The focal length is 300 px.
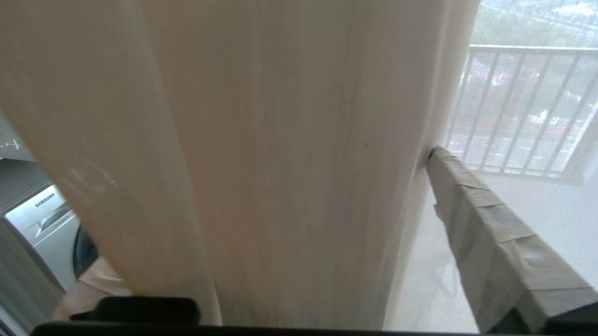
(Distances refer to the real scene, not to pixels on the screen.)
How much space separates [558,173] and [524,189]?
0.719ft

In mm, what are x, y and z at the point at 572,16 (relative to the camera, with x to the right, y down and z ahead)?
(1392, -807, 1538)

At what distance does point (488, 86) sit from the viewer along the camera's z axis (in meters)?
1.705

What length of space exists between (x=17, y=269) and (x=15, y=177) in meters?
0.311

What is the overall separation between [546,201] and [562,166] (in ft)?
0.770

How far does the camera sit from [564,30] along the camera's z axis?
1575mm

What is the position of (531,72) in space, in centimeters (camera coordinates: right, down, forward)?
(126.3, -55.2, 163.7)

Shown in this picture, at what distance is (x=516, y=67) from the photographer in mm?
1633

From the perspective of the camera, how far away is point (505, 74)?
1665mm

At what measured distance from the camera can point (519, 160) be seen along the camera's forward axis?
6.270 ft

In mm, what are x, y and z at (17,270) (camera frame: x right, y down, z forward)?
(-888, 305, 941)

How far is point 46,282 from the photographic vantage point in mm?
1017

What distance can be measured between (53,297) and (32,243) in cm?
22.0

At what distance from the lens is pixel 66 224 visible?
1055 mm

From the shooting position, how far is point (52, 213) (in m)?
1.012

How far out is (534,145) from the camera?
1840mm

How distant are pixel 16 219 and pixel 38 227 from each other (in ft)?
0.216
